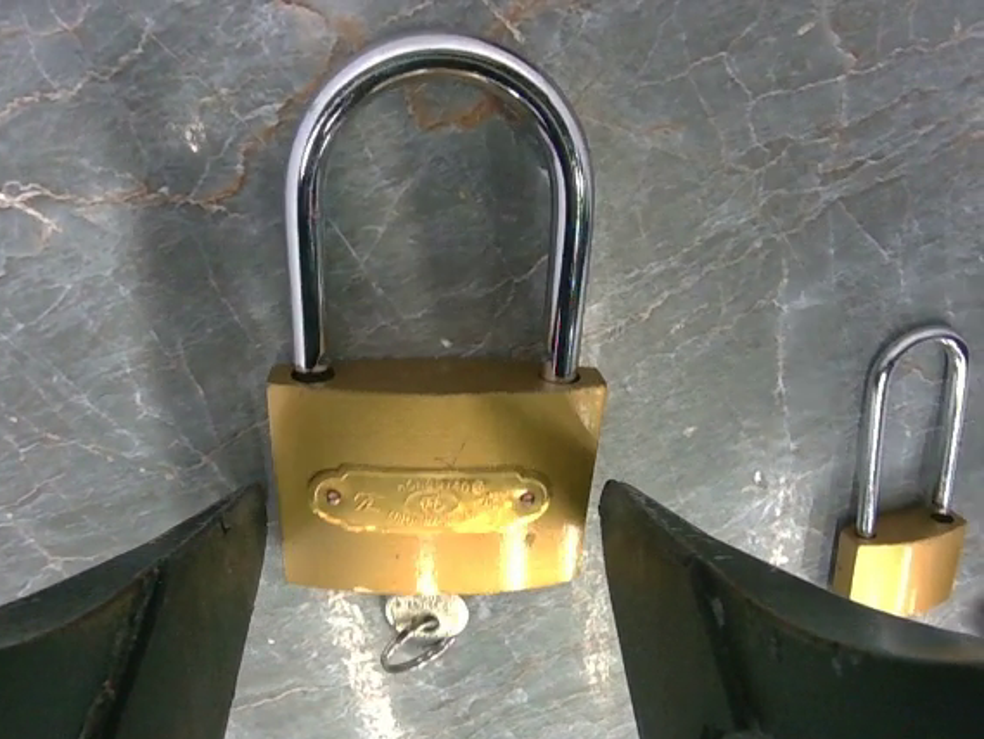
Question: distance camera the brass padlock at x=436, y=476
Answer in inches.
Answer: 5.2 inches

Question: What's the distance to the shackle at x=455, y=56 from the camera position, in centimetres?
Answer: 11.2 centimetres

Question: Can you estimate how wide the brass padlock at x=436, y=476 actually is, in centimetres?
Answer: 5.5 centimetres

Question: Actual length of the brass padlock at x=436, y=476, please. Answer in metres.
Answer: 0.105 metres

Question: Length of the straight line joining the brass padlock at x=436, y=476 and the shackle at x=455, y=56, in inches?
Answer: 3.0 inches

